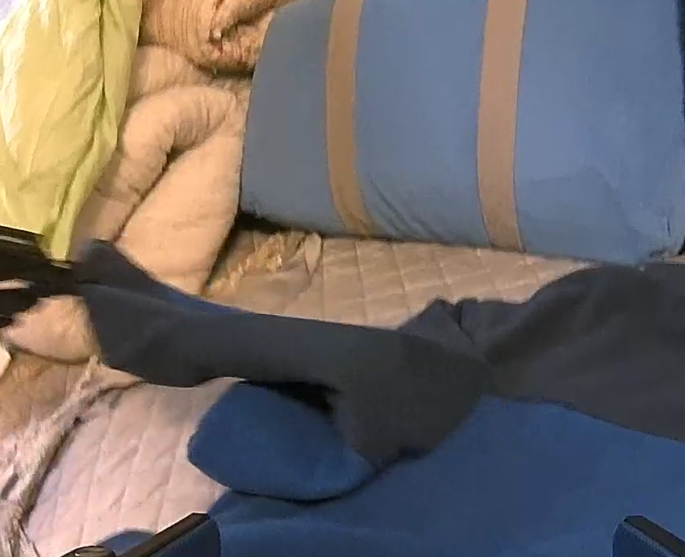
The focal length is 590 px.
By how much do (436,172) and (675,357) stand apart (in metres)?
0.35

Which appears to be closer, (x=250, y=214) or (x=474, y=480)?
(x=474, y=480)

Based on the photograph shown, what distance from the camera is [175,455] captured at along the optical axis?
1.549 ft

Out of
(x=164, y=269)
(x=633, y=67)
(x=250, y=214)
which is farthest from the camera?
(x=250, y=214)

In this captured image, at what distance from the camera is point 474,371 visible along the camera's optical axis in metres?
0.41

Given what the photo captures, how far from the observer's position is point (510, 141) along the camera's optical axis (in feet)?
1.92

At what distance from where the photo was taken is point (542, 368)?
15.76 inches

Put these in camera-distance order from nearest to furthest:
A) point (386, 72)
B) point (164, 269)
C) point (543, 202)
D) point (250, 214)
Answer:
point (543, 202), point (386, 72), point (164, 269), point (250, 214)

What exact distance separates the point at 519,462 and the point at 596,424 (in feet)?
0.18

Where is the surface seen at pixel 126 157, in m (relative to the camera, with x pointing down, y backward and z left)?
(-0.154, -0.704, 0.267)

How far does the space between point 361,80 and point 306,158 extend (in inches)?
4.90

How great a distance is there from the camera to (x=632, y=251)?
0.53 m

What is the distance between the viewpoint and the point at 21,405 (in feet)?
2.26

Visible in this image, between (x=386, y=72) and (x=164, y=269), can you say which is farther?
(x=164, y=269)

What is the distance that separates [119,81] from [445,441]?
564 millimetres

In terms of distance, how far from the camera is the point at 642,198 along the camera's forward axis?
0.51m

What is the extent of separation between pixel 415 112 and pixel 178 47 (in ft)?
1.23

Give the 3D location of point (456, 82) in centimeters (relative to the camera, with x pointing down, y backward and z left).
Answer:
(-21.0, -61.1, -11.5)

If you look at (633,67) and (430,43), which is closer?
(633,67)

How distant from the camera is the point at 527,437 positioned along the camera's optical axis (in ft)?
1.16

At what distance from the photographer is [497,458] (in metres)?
0.35

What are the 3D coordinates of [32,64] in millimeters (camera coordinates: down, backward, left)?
(-257, -605, 361)

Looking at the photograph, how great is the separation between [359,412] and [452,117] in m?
0.37
